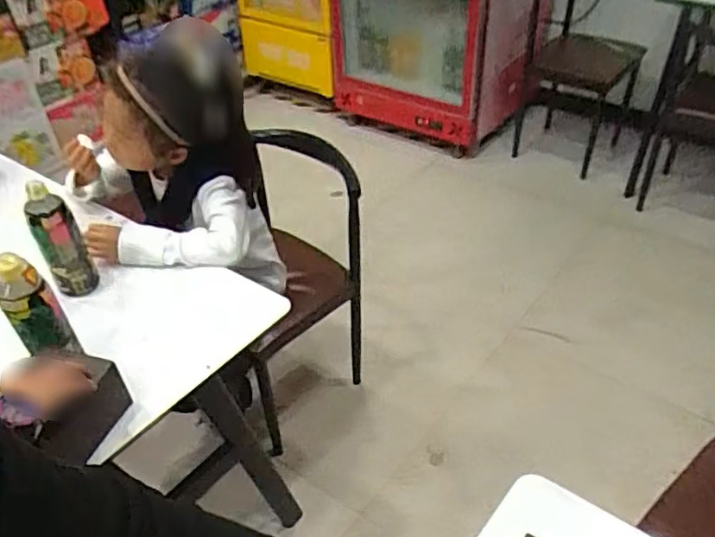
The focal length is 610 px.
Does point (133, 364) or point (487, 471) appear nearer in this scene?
point (133, 364)

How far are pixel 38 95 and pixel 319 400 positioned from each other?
1.704 meters

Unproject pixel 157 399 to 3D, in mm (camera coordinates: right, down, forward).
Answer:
(-277, 183, 834)

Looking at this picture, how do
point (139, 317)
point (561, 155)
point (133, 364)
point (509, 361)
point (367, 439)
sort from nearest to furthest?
point (133, 364), point (139, 317), point (367, 439), point (509, 361), point (561, 155)

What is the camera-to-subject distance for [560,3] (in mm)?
2599

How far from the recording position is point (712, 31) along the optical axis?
212.4cm

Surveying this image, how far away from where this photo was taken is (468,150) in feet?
8.405

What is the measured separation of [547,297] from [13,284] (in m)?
1.615

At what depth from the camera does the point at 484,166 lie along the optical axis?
8.328 feet

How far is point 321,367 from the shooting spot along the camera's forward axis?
181.6 centimetres

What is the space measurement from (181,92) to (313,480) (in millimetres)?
917

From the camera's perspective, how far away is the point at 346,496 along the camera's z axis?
143.7cm

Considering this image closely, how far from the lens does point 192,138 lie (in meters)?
1.330

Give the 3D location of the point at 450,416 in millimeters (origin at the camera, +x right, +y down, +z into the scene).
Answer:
(250, 401, 1605)

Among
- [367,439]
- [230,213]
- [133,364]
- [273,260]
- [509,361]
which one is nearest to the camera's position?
[133,364]

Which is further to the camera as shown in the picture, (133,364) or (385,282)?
(385,282)

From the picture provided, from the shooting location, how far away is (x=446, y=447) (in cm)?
153.1

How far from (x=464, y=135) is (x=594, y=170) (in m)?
0.527

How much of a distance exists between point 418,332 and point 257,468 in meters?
0.789

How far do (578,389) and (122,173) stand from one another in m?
1.272

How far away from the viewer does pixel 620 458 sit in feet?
4.802

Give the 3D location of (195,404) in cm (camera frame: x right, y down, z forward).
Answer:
(-29.0, 24.5, 107.6)
